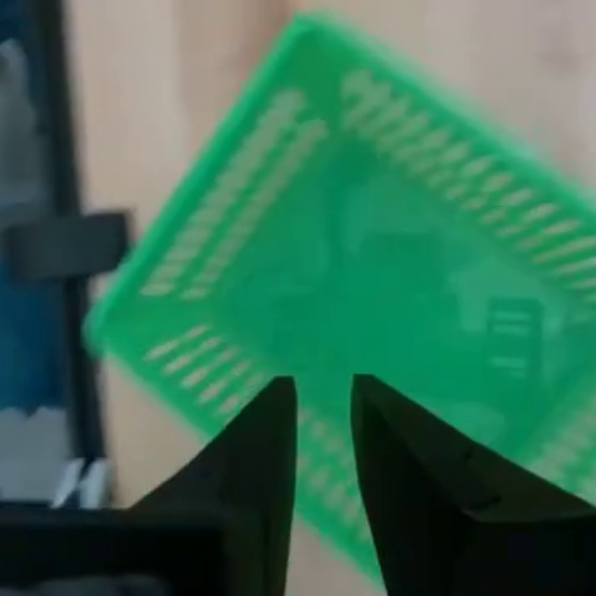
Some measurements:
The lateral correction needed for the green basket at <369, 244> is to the right.
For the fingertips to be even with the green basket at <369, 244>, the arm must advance 0.096 m.
